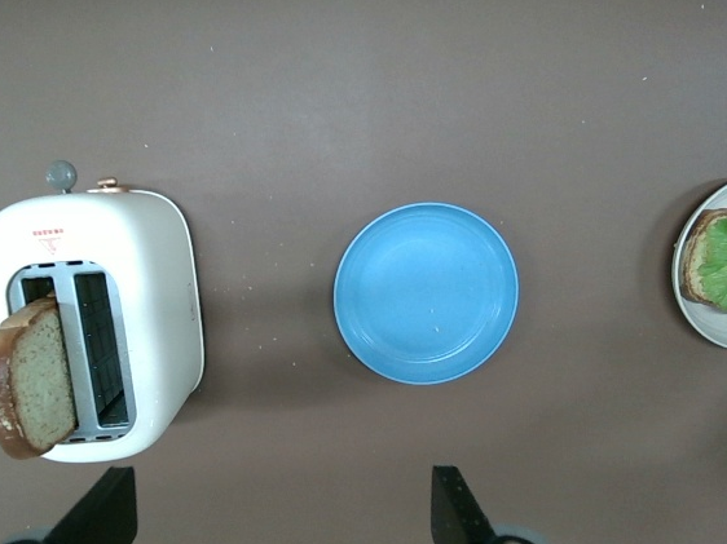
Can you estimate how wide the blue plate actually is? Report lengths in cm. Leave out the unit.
20.0

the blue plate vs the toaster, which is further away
blue plate

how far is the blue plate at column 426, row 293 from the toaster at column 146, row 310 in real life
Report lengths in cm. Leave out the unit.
29.8

